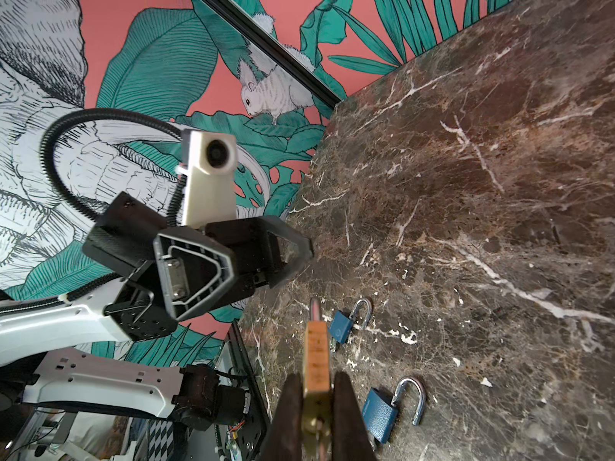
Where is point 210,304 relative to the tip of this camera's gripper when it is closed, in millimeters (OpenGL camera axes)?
(-68, 5, -86)

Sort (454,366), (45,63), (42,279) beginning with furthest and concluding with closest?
1. (42,279)
2. (45,63)
3. (454,366)

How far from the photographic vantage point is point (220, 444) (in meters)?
0.533

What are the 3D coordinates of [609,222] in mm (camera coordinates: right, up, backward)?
(230, 6, -191)

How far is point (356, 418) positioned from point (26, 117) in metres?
0.845

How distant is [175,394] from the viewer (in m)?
0.438

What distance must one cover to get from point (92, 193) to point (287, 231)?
661 mm

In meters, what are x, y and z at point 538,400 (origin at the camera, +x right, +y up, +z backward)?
(0.171, -0.117, -0.182)

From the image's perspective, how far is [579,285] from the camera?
191mm

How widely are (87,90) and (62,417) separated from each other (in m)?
0.895

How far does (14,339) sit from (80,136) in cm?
48.8

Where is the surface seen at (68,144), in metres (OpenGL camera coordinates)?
(-0.545, 0.183, -0.610)

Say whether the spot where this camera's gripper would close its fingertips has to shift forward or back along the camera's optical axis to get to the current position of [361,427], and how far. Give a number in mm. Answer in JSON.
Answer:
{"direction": "back", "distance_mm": 29}

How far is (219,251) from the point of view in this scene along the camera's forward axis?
161 mm

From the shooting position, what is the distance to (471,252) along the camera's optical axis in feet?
0.889

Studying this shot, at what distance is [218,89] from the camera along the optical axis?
728 mm

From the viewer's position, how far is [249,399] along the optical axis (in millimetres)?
522

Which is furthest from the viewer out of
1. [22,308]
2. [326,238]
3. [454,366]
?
[326,238]

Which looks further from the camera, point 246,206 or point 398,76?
point 246,206

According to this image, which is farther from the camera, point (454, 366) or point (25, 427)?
point (25, 427)

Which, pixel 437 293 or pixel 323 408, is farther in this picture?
pixel 437 293

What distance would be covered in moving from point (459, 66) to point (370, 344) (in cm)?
41.7

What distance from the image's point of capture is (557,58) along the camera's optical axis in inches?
11.00

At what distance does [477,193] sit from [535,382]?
18.2cm

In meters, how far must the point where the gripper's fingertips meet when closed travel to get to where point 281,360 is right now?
0.442

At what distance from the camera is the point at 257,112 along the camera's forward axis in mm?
777

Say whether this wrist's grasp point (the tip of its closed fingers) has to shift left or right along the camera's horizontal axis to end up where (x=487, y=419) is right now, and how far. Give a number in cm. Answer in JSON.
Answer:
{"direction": "right", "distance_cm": 14.6}
